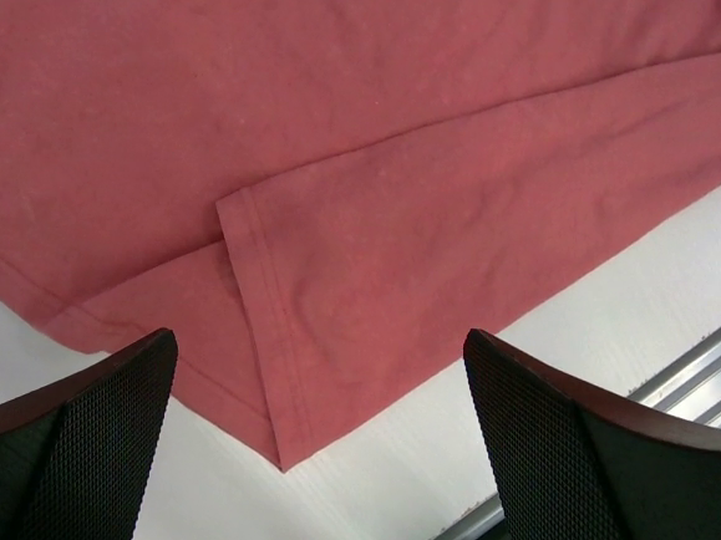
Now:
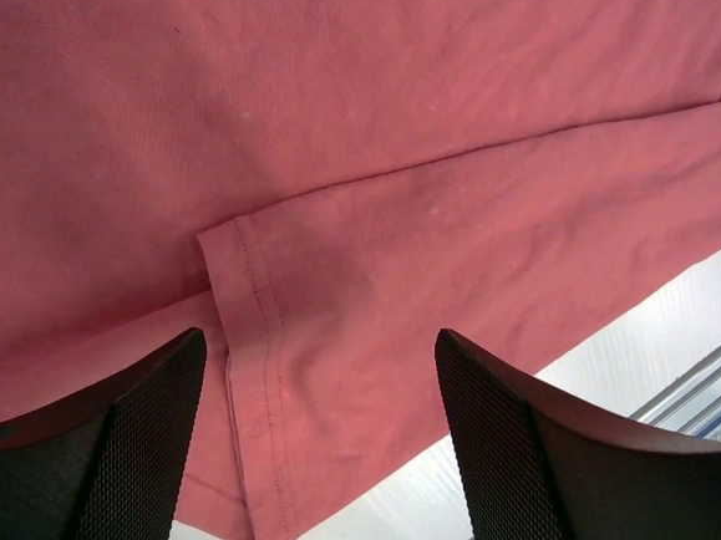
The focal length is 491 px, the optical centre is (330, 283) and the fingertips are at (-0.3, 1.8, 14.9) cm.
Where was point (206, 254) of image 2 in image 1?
[220, 214]
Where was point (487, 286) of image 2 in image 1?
[448, 235]
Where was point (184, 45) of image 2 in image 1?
[200, 83]
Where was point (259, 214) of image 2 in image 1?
[256, 186]
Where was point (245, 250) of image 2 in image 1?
[247, 211]
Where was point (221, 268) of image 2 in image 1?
[229, 222]
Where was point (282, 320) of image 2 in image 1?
[277, 262]
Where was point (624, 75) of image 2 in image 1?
[543, 59]
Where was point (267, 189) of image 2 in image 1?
[261, 169]
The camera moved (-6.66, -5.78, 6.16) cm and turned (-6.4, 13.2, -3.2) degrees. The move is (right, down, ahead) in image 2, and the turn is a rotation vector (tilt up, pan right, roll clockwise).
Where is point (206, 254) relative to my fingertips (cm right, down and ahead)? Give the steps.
Match in image 1: (220, 214)
Lens distortion: small
With the camera's turn undone = (220, 214) rotated by (6.4, -13.2, 3.2) degrees = (94, 138)
Parallax in y = 138 - 254 = -116 px
Pixels from centre = 138 - 283 = -145 px
Depth = (focal length · move down - pixels from centre · move ahead) / parallax = (491 · (-5.78) - (-145) · 6.16) / (-116) = (-2837.98 - (-893.2)) / (-116) = -1944.78 / (-116) = 16.8 cm
Right of the camera = (x - centre x) · depth / focal length = (206 - 330) · 16.8 / 491 = -4.2 cm
Down from the camera = (y - centre y) · depth / focal length = (254 - 283) · 16.8 / 491 = -1.0 cm
Offset = (right, down, depth) - fingertips = (-4.2, -1.0, 16.8) - (-0.3, 1.8, 14.9) = (-3.9, -2.8, 1.9) cm
Between the fingers? no
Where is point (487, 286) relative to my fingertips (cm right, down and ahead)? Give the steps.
Match in image 1: (448, 235)
Lens distortion: small
With the camera's turn undone = (448, 235) rotated by (6.4, -13.2, 3.2) degrees = (338, 184)
Parallax in x = 338 - 487 = -149 px
Pixels from centre = 338 - 330 = 8 px
Depth = (focal length · move right - pixels from centre · move ahead) / parallax = (491 · (-6.66) - 8 · 6.16) / (-149) = (-3270.06 - 49.28) / (-149) = -3319.34 / (-149) = 22.3 cm
Right of the camera = (x - centre x) · depth / focal length = (487 - 330) · 22.3 / 491 = 7.1 cm
Down from the camera = (y - centre y) · depth / focal length = (286 - 283) · 22.3 / 491 = 0.1 cm
Offset = (right, down, depth) - fingertips = (7.1, 0.1, 22.3) - (-0.3, 1.8, 14.9) = (7.4, -1.7, 7.4) cm
Between the fingers? no
